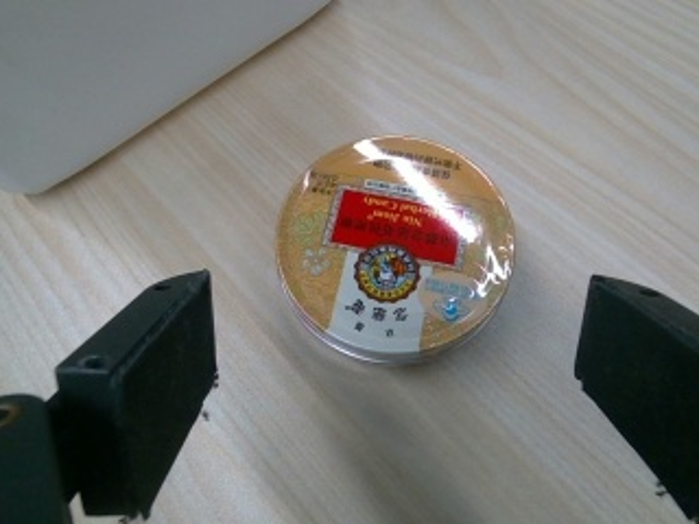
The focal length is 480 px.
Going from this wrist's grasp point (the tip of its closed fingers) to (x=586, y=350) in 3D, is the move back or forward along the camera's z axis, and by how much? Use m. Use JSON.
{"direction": "back", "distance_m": 0.018}

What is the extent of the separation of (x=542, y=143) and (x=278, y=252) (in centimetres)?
11.0

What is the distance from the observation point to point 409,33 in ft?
0.656

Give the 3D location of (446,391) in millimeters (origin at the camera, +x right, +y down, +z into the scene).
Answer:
(30, 40, 145)

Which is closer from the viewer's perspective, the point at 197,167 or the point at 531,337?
the point at 531,337

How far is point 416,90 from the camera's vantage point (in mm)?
189

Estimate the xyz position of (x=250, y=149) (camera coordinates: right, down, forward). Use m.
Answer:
(-0.038, -0.043, 0.180)

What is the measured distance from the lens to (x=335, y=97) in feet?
0.619

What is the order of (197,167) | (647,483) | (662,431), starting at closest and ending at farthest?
(662,431)
(647,483)
(197,167)

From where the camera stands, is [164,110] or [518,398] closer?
[518,398]

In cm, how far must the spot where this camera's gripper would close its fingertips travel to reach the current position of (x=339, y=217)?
3.6

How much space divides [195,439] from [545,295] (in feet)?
0.390

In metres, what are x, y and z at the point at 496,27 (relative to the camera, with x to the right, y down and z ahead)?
(0.062, -0.099, 0.200)

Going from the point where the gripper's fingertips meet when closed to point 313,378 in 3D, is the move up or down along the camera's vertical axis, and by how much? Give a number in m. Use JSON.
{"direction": "down", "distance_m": 0.030}

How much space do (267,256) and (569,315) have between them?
0.101m

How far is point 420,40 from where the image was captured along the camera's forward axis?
19.8 centimetres

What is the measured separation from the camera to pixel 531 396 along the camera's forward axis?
0.143 meters

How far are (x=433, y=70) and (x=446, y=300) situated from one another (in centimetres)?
10.8

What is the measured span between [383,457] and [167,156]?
133 mm

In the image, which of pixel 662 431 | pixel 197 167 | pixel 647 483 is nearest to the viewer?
pixel 662 431

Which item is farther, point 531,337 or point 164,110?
point 164,110

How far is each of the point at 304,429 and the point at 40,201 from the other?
128mm

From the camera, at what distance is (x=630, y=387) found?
0.269 feet

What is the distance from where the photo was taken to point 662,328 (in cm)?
7.4

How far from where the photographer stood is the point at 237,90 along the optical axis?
19.1 centimetres

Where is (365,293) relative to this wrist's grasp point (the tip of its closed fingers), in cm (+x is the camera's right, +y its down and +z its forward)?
(-0.4, 0.2, 1.9)

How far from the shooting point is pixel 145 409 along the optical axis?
0.228 feet
